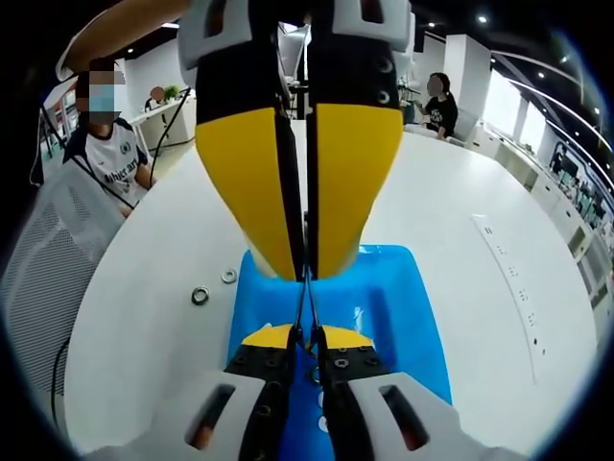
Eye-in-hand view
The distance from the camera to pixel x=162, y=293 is 0.158 m.
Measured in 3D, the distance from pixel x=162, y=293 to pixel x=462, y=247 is 0.358 m.
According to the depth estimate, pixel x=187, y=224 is 0.228 m from the camera.
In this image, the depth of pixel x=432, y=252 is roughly 0.209 m.
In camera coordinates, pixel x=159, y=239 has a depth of 0.207 m.
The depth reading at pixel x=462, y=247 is 0.215 m.
